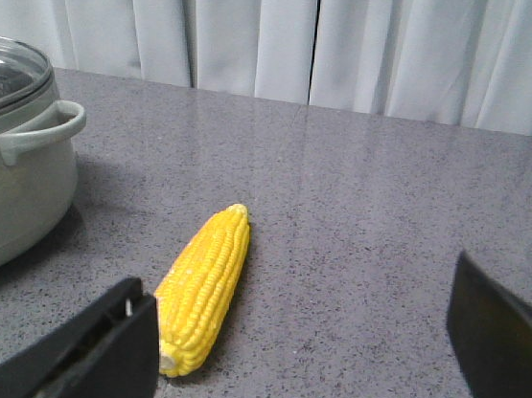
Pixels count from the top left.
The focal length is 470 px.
1. Where should a robot be, right or left of the lid, to pull it away from the side edge of the picture it's nearest?
(A) left
(B) right
(B)
2. A lid slides in horizontally and hides the lid only after hiding the corn. From which side of the image does it enter: right or left?
(A) left
(B) right
(B)
3. If the robot must leave behind whichever item appears nearer the top of the photo, which of the lid or the corn does it take?
(A) the corn
(B) the lid
(A)
